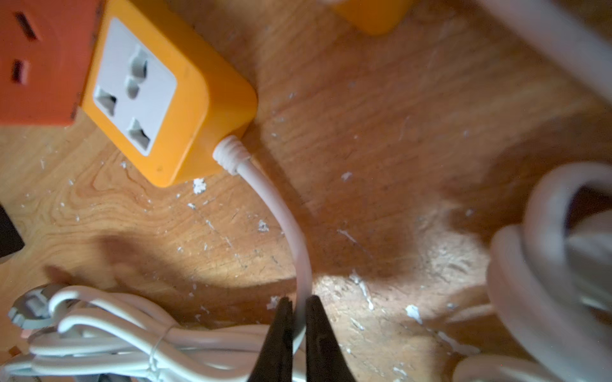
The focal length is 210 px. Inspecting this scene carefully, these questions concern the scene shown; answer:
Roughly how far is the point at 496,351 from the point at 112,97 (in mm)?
185

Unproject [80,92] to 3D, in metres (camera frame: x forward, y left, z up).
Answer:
(0.082, 0.084, 0.034)

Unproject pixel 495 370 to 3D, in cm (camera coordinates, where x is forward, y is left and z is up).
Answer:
(8.1, -7.4, -6.5)

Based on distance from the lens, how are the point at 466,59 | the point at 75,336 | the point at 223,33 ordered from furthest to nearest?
the point at 75,336, the point at 223,33, the point at 466,59

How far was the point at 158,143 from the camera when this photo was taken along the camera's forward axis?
0.080 metres

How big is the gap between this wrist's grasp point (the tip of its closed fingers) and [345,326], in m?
0.033

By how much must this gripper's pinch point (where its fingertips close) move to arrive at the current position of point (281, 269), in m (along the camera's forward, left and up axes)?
(0.021, 0.011, 0.009)

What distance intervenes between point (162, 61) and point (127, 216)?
12.1 centimetres

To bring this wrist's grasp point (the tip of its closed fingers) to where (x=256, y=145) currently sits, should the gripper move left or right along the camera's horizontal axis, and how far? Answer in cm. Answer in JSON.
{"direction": "left", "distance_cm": 2.2}

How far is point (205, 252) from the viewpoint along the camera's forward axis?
13.2cm

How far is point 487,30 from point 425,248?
0.074 meters

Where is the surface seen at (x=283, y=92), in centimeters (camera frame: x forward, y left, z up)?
(9.4, 0.7, 3.9)

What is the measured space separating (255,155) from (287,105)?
0.027 m

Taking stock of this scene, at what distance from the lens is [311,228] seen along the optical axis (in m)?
0.105

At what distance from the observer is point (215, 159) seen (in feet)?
0.305

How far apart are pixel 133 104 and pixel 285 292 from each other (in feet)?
0.351

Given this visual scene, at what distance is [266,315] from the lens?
5.03 inches

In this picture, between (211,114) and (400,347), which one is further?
(400,347)

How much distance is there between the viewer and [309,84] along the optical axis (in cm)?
9.0

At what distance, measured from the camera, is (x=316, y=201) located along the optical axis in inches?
3.97

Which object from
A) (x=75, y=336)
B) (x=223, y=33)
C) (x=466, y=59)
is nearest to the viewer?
(x=466, y=59)

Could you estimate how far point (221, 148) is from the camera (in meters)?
0.089

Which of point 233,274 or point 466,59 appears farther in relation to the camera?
point 233,274

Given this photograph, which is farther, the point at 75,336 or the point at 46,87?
the point at 75,336

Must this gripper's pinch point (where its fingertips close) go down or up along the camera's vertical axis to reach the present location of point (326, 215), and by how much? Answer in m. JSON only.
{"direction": "up", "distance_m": 0.038}

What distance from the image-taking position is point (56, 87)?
0.076m

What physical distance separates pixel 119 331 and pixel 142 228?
2.22 inches
